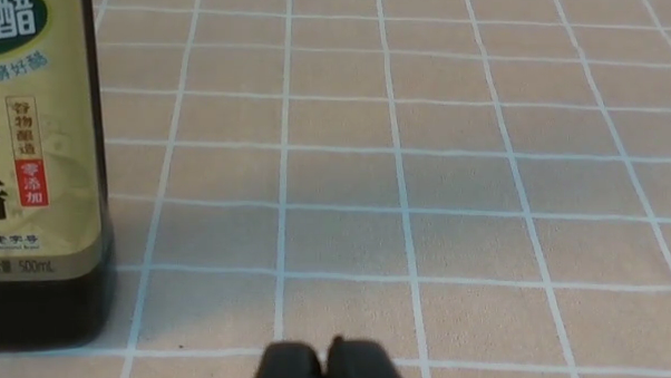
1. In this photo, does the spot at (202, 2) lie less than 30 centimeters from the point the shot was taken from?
No.
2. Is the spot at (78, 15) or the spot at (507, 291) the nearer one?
spot at (78, 15)
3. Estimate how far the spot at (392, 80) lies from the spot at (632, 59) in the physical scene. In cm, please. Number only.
12.5
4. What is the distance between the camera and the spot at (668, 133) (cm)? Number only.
45.9
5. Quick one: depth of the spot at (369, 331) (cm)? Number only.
34.7
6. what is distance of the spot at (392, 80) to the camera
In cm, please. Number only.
48.0
